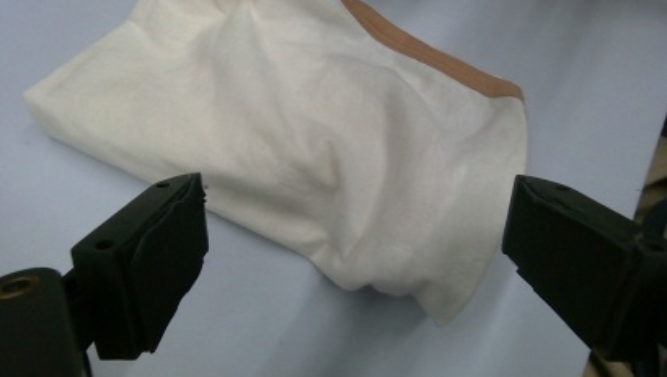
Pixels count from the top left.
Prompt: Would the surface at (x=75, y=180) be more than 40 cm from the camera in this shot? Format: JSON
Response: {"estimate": false}

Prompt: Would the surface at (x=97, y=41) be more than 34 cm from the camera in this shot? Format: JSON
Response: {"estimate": false}

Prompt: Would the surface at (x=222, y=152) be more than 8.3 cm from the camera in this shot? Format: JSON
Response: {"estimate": true}

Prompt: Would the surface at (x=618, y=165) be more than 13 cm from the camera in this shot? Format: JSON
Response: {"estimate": true}

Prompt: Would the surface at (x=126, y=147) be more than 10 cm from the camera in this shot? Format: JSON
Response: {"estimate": true}

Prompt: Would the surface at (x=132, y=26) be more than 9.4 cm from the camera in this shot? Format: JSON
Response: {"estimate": true}

